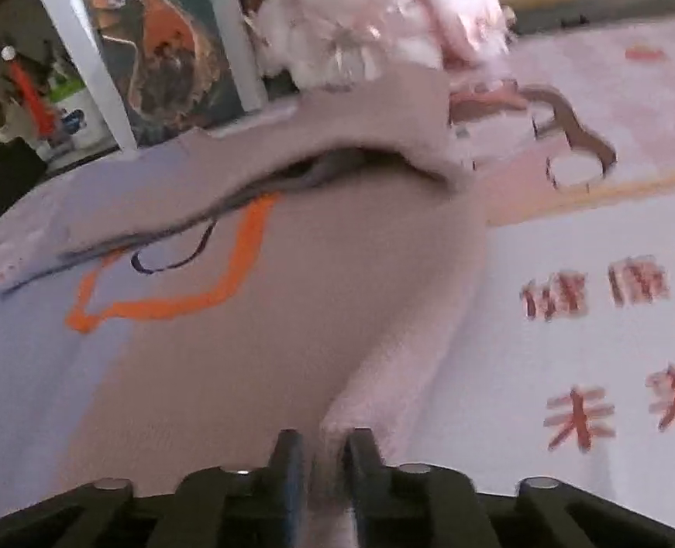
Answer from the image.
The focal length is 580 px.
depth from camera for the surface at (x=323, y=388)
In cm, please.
20.9 cm
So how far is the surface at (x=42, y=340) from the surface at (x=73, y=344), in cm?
3.6 cm
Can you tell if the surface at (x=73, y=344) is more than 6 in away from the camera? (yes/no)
Yes
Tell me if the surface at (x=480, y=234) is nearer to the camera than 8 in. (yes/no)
No
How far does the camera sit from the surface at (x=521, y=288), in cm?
23.6 cm
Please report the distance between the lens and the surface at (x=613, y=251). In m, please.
0.234 m
